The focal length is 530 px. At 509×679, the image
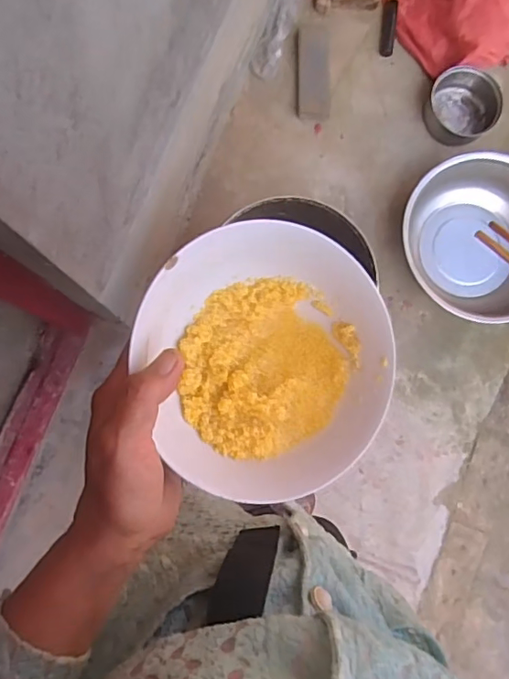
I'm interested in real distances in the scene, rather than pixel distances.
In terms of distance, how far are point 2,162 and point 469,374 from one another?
1.079 meters

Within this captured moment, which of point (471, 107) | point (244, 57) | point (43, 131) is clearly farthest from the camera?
point (471, 107)

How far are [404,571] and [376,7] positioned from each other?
1.313m

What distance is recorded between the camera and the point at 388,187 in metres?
1.221

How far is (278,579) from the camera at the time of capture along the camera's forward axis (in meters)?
0.346

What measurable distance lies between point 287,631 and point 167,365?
0.477 ft

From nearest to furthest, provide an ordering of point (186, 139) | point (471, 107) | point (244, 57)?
point (186, 139), point (244, 57), point (471, 107)

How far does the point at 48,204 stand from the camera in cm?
52.4

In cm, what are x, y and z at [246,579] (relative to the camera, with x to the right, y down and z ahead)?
(-0.5, 15.2, 33.4)

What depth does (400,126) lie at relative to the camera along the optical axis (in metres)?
1.240

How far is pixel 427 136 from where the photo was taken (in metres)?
1.240

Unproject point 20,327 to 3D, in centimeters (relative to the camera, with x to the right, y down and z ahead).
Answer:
(-47.6, -2.5, 108.0)

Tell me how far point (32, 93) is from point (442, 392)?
3.434 ft

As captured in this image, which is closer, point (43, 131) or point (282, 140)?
point (43, 131)

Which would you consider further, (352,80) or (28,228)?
(352,80)

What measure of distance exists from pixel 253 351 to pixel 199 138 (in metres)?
0.816

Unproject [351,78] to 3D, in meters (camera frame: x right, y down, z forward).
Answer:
(0.233, -0.624, 1.266)

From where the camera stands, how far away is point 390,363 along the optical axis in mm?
316

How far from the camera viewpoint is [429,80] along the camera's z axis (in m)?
1.243

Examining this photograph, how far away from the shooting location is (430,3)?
125.8 centimetres

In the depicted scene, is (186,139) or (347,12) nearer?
(186,139)

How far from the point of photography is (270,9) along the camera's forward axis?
119.6 centimetres

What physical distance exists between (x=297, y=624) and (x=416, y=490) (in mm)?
1019
